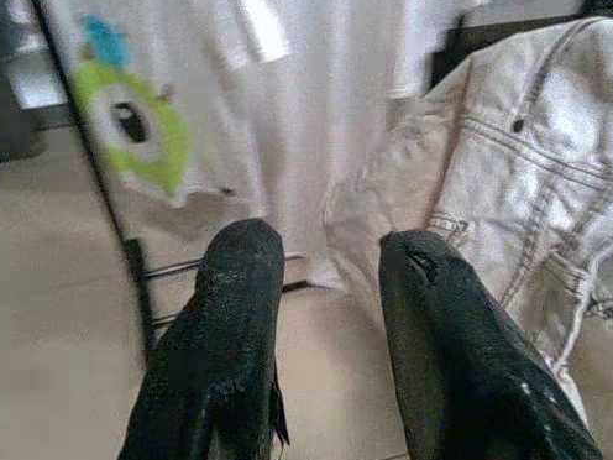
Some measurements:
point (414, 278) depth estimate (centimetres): 7.8
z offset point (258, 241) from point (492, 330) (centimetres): 2.5
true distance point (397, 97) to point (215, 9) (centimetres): 33.2
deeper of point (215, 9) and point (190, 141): point (190, 141)
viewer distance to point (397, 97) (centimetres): 78.0
